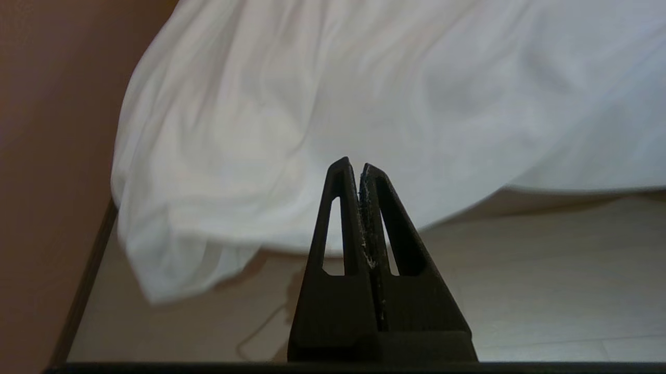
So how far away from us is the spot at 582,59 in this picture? It's roughly 41.4 cm from the lens.
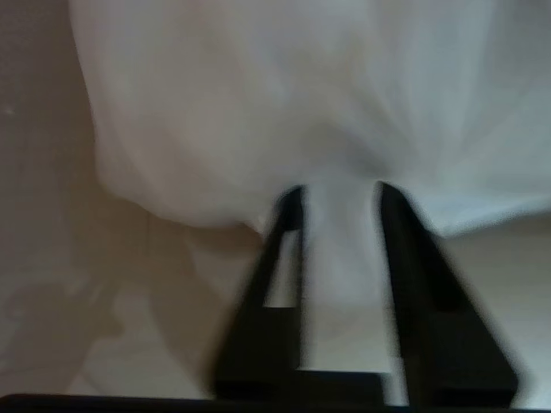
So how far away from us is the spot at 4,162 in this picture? It's roughly 97.2 cm from the lens.
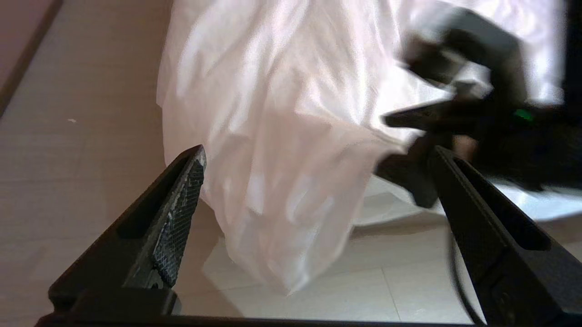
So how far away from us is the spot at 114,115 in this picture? It's roughly 115.1 cm from the lens.
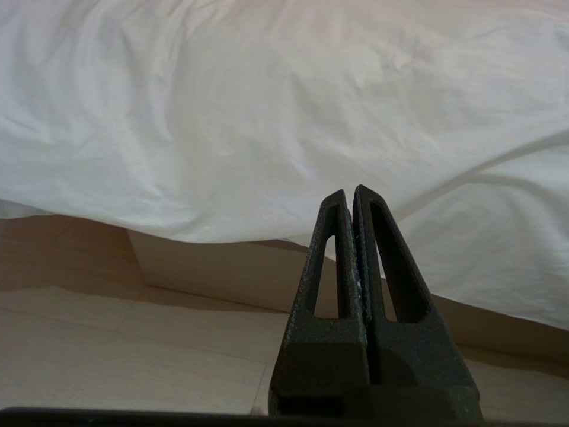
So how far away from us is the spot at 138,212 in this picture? It's roughly 53.3 cm from the lens.
